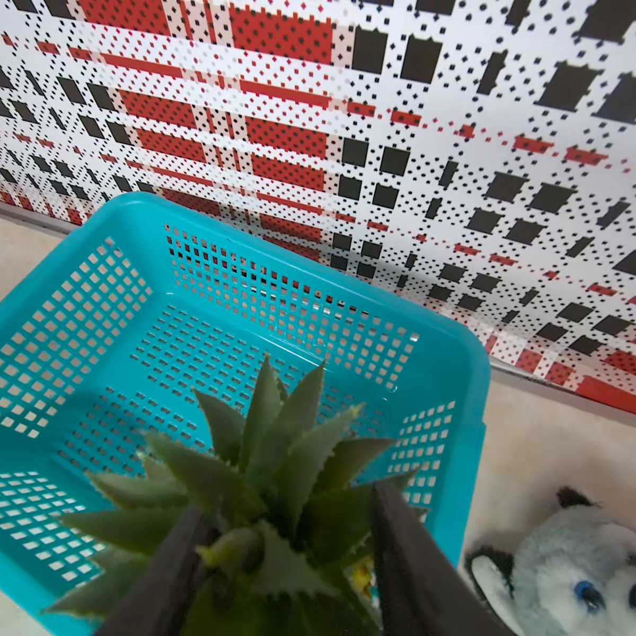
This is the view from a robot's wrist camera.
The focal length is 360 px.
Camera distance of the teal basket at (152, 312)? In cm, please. 39.6cm
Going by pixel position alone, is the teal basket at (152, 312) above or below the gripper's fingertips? above
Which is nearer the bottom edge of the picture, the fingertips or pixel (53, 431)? the fingertips
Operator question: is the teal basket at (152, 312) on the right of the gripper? no
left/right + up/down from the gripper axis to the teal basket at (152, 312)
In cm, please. 15.8cm to the left, 8.8cm down
